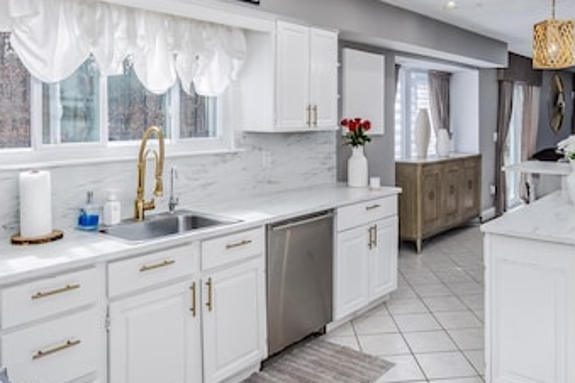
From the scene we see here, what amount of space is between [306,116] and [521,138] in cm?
579

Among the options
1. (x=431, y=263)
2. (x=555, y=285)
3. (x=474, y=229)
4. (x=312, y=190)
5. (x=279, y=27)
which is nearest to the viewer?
(x=555, y=285)

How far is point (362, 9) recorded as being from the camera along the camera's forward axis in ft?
13.4

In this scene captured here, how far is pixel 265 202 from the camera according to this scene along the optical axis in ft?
11.4

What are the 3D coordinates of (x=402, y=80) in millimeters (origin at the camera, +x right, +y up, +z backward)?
(1416, 1359, -5926)

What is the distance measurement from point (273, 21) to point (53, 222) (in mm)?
1789

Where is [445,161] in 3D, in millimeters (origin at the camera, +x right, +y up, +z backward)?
(1819, 343, -5613)

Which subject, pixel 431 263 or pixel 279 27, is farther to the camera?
pixel 431 263

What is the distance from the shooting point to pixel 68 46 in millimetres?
2657

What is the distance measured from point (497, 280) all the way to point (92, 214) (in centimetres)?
205

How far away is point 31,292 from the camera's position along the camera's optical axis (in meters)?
2.11

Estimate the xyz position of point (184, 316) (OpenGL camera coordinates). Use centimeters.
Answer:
(-48, -58, -262)

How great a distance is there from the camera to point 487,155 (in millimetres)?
6849

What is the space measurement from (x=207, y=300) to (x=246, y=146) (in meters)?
1.28

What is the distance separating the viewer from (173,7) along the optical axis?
2869 mm

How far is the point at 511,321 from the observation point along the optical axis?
238 centimetres

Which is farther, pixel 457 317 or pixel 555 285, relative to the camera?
pixel 457 317

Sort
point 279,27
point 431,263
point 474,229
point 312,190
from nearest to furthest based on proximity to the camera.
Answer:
point 279,27, point 312,190, point 431,263, point 474,229

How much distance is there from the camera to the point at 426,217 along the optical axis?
5.47 metres

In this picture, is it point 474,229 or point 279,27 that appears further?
point 474,229

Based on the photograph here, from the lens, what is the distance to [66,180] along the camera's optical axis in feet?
9.10

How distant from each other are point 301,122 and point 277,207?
0.71 metres

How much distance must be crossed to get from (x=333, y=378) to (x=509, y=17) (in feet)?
12.9
